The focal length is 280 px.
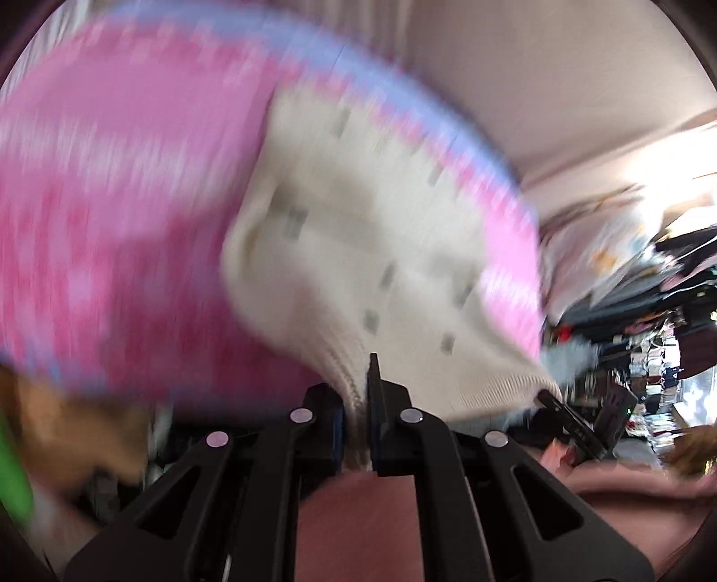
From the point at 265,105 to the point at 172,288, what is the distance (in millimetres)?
296

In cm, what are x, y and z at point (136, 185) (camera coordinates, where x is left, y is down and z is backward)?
(25.4, -12.4, -22.4)

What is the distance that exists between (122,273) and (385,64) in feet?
2.428

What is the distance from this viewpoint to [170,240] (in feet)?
0.804

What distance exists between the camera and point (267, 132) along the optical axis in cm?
31.8

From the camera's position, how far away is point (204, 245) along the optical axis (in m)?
0.264

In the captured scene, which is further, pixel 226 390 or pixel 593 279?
pixel 593 279

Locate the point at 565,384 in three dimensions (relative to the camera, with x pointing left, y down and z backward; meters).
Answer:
(-3.150, 1.400, -3.115)

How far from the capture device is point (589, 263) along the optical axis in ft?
2.334

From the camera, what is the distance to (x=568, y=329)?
8.687ft

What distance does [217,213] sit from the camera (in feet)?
0.880

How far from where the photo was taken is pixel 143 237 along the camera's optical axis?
0.227 m

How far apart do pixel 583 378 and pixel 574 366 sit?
0.417 m

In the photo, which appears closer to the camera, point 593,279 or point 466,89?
point 466,89

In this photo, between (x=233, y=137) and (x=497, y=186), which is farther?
(x=497, y=186)

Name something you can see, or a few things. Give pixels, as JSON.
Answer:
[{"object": "small cream knitted sweater", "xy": [359, 251]}, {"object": "pink rose-patterned bed cover", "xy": [112, 202]}]

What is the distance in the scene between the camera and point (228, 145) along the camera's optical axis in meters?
0.295

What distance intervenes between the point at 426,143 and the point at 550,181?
1.569 ft
